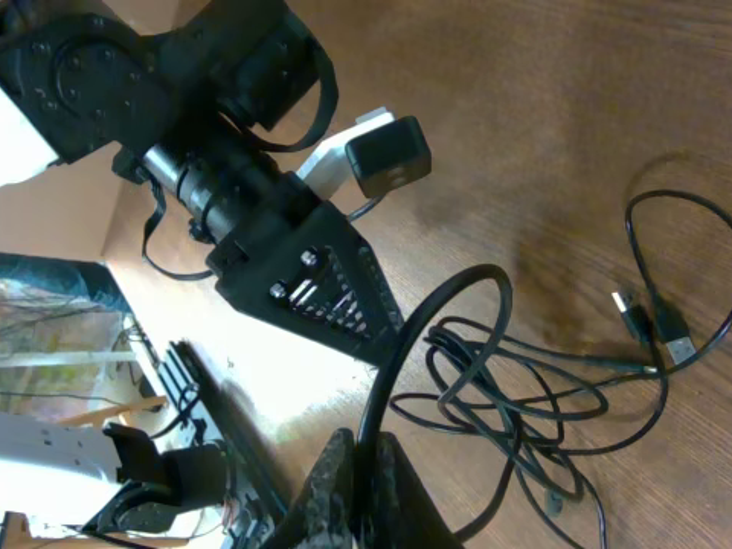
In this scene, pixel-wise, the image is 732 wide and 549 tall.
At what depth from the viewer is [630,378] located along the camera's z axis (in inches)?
11.66

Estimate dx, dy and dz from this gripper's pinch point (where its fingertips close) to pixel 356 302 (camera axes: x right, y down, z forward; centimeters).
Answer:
(-0.5, -2.1, 14.3)

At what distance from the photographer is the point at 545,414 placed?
31.2 centimetres

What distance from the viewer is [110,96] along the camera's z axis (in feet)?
0.751

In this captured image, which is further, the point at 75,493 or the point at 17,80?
the point at 75,493

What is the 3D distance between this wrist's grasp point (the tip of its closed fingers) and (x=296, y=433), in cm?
42.6

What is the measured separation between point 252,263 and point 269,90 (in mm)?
111

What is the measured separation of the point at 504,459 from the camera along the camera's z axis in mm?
346

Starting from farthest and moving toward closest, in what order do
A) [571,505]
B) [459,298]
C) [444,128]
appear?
[444,128], [459,298], [571,505]

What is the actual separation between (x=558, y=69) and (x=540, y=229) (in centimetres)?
11.4

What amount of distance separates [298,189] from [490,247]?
0.586 ft

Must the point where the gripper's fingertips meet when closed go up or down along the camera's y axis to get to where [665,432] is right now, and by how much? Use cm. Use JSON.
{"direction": "down", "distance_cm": 5.6}

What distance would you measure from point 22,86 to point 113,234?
28.37 inches

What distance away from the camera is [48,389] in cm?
236.4

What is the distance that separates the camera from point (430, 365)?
0.386m

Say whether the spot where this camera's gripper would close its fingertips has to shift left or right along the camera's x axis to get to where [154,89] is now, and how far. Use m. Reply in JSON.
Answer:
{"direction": "left", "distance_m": 0.102}

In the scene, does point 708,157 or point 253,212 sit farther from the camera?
point 708,157

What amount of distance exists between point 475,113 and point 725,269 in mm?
206

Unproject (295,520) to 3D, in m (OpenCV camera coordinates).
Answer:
(-0.009, 0.030, 0.061)

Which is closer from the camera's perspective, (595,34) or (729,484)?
(729,484)

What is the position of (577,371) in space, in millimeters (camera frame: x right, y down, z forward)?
(137, 63, 318)

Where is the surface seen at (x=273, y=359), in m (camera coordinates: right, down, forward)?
(-0.098, 0.090, 0.530)

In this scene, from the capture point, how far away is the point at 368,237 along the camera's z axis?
0.454m

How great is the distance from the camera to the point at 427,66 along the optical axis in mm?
425

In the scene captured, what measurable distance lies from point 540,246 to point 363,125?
0.154m

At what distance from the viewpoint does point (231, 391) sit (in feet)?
1.904

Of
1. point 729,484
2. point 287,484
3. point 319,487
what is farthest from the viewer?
point 287,484
